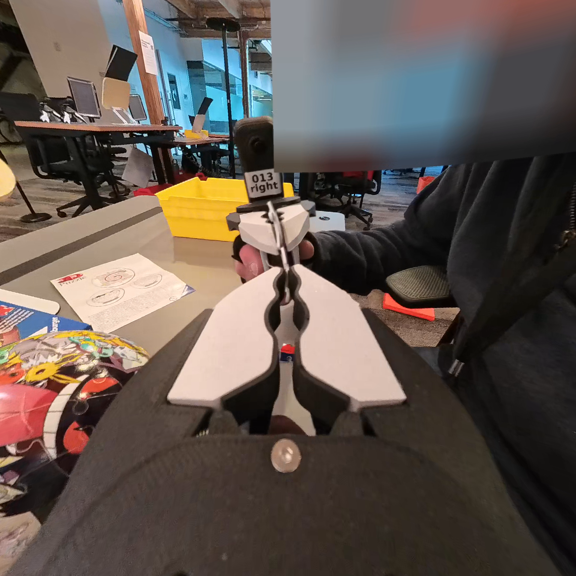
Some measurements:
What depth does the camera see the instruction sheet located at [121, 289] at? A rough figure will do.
Approx. 0.41 m

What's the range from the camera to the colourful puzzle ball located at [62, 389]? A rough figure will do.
Approx. 0.12 m

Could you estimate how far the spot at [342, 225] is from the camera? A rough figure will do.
Approx. 0.71 m

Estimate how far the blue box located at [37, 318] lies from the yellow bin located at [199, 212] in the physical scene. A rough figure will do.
Approx. 0.36 m

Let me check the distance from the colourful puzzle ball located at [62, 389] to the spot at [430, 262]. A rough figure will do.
Approx. 0.45 m

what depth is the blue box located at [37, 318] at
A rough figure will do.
Approx. 0.25 m

